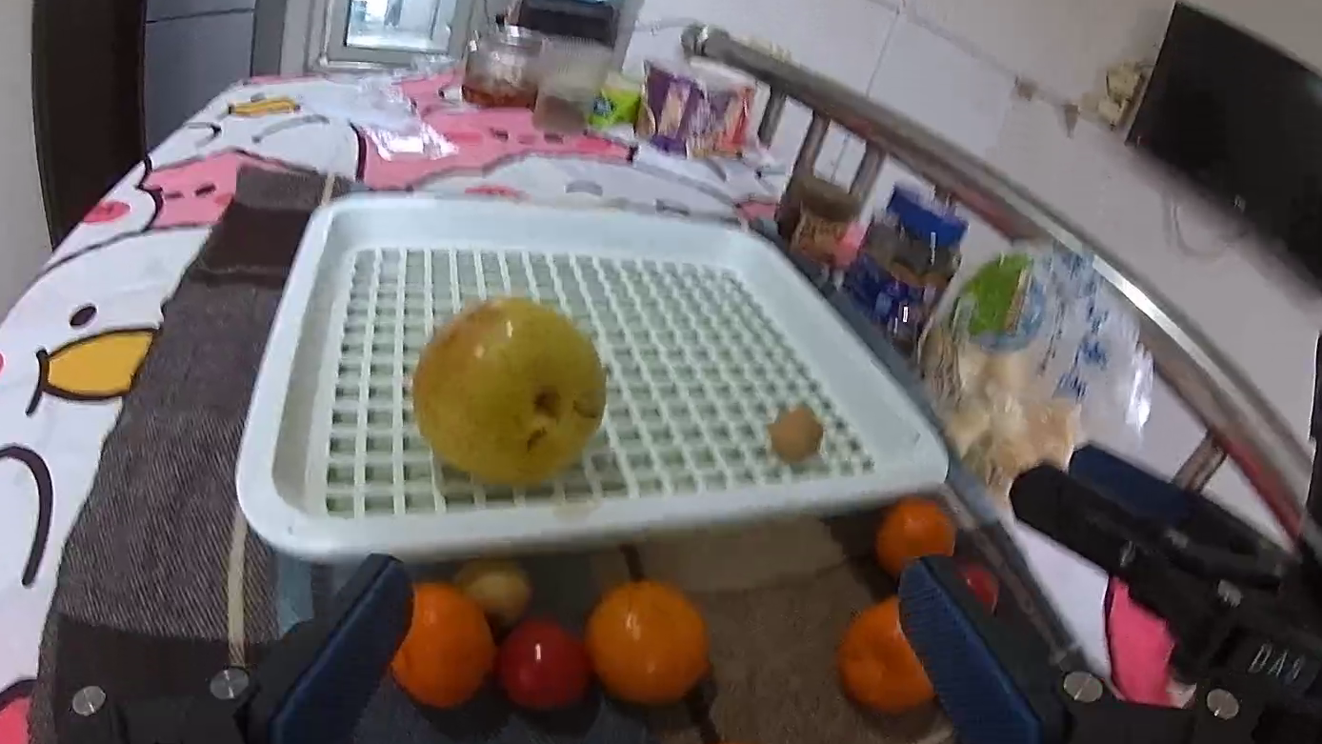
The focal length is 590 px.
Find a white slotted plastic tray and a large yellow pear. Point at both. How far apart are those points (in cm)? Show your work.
White slotted plastic tray: at (569, 515), depth ≈ 18.9 cm
Large yellow pear: at (511, 403), depth ≈ 18.8 cm
Offset across the image ≈ 4.1 cm
Depth offset = 18.9 − 18.8 = 0.1 cm
Distance = √(offset across the image² + depth offset²) = √(4.1² + 0.1²) = 4.1 cm
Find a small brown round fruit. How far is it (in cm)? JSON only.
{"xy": [797, 436], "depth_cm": 26.9}
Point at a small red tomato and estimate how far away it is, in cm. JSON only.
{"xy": [545, 663], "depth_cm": 16.0}
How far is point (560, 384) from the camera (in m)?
0.195
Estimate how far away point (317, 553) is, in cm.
15.2
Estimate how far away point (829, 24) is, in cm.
118.7
